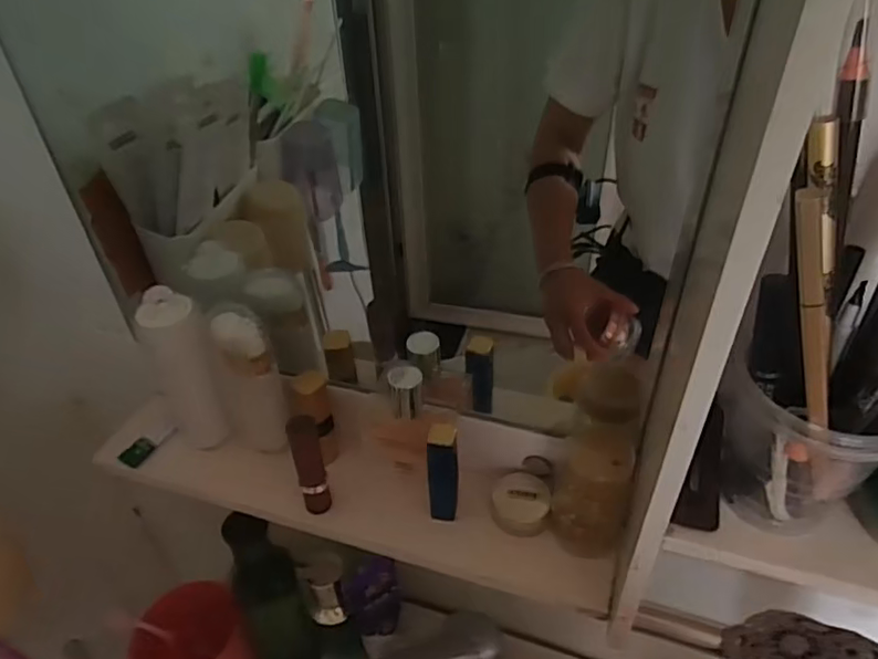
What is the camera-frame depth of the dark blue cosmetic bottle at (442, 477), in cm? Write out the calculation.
Edge pixels: (440, 422), (444, 521)
Physical size across the view ≈ 6.5 cm
Apparent size = √((444 - 440)² + (521 - 422)²) = 99 px
Focal length ≈ 630 px
Depth = focal length × physical size / apparent size = 630 × 6.5 / 99 = 41.4 cm
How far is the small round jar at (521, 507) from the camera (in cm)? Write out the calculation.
Edge pixels: (520, 471), (520, 536)
Physical size across the view ≈ 4.5 cm
Apparent size = 536 - 471 = 65 px
Depth = focal length × physical size / apparent size = 630 × 4.5 / 65 = 43.6 cm
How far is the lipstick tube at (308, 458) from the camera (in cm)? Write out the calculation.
Edge pixels: (298, 415), (319, 514)
Physical size across the view ≈ 6.9 cm
Apparent size = √((319 - 298)² + (514 - 415)²) = 101 px
Depth = focal length × physical size / apparent size = 630 × 6.9 / 101 = 43.0 cm
